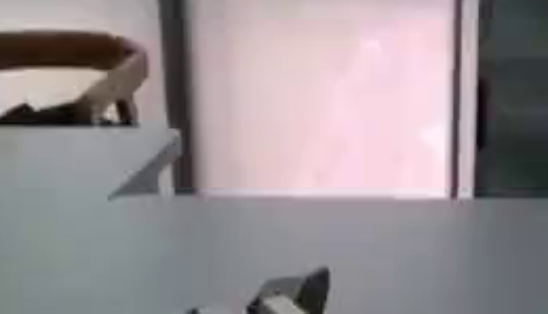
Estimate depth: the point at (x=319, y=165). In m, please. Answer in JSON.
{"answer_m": 1.82}

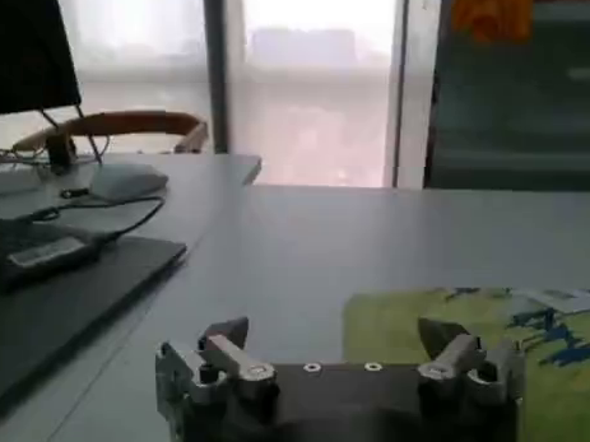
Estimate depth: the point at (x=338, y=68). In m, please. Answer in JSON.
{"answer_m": 1.62}

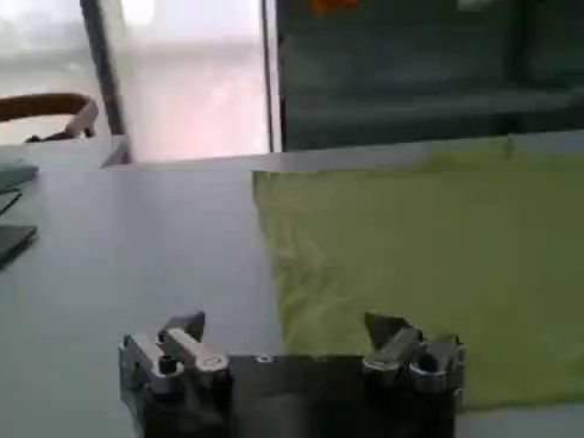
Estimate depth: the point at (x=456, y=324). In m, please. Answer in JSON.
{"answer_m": 0.31}

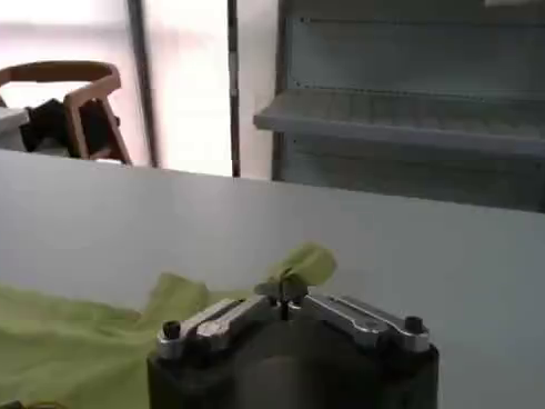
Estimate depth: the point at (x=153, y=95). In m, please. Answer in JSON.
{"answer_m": 1.70}

